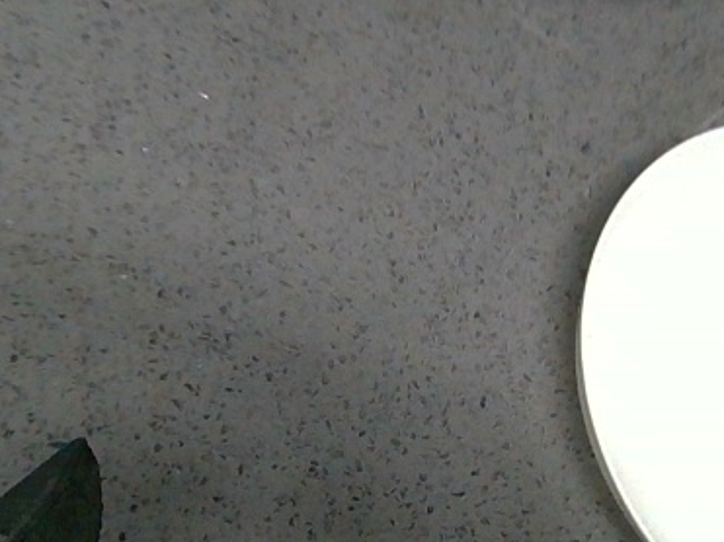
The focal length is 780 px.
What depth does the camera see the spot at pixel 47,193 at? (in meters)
The depth is 0.240m.
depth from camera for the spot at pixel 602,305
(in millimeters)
I'd say 265mm.
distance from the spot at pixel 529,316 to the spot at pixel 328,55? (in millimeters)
roughly 116mm
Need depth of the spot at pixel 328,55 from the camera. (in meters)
Roughly 0.281m.
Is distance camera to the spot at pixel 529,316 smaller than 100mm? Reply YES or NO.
NO
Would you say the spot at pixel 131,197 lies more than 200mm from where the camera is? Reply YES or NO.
YES
